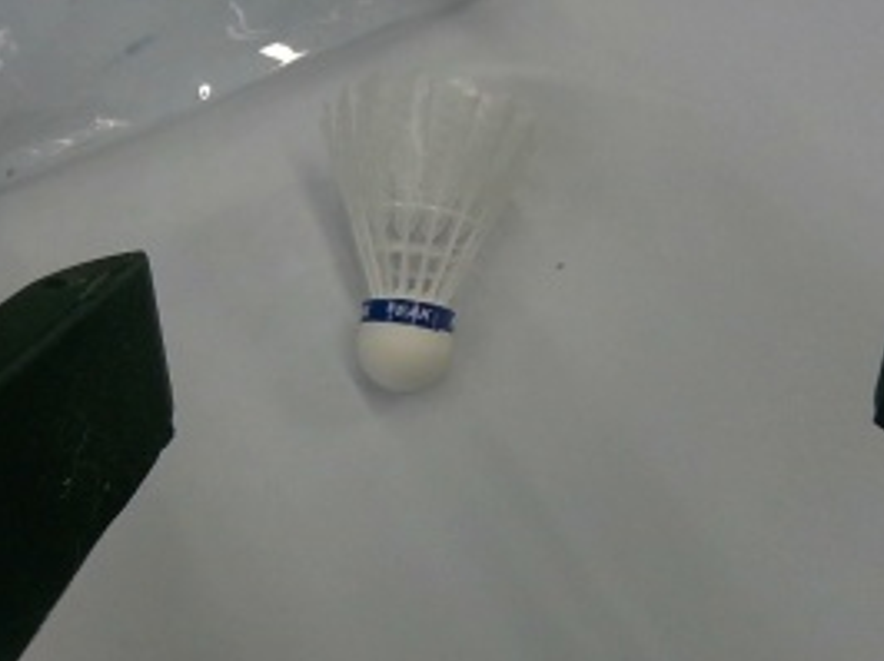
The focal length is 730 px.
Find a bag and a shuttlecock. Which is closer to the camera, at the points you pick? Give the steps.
Bag: at (104, 4), depth ≈ 26.7 cm
Shuttlecock: at (413, 244), depth ≈ 19.3 cm
Depths: 19.3 < 26.7
Closer: shuttlecock
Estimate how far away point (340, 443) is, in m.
0.200
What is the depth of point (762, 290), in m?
0.227
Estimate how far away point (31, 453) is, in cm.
6.4
